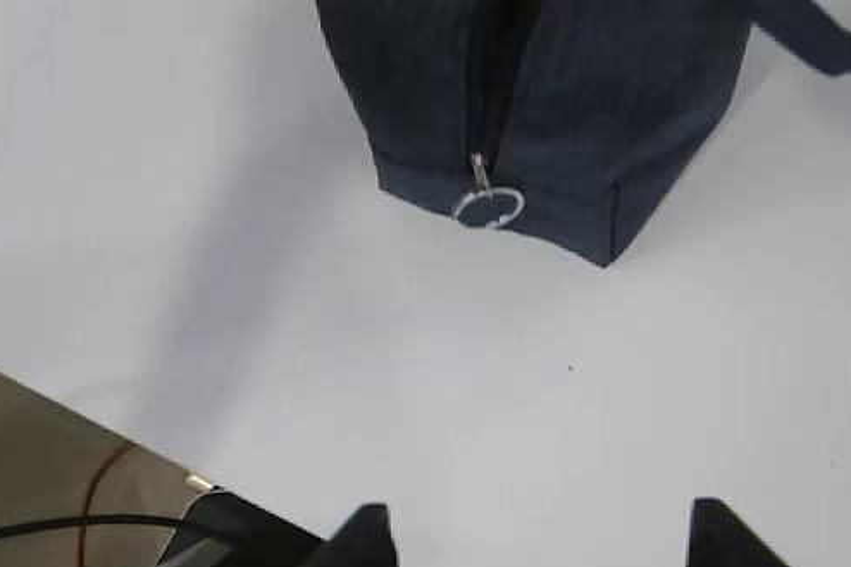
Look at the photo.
Are my finger tips less than 8 centimetres off from the bag at pixel [576, 87]?
Answer: Nope
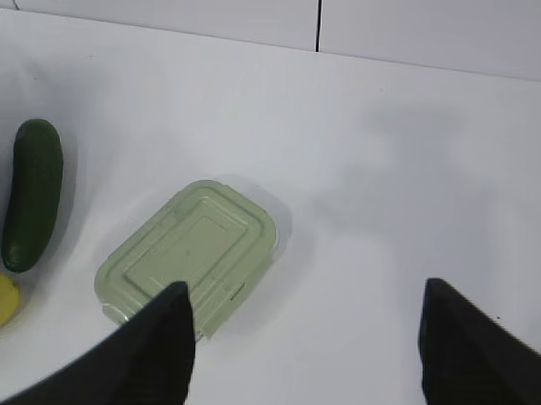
Are my finger tips less than 50 centimetres off from the cucumber?
Answer: Yep
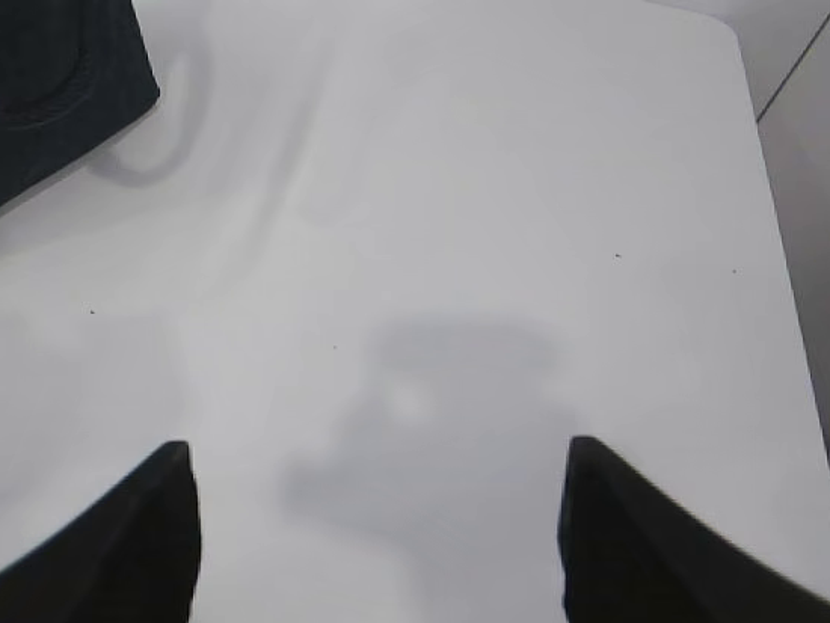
Are my finger tips less than 13 centimetres off from the bag at pixel [6, 89]?
Answer: Nope
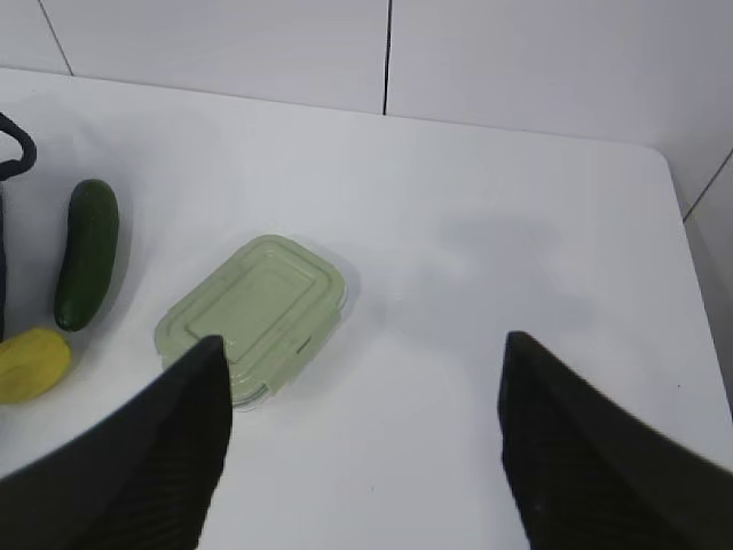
Are my finger tips less than 30 centimetres off from the cucumber?
Answer: Nope
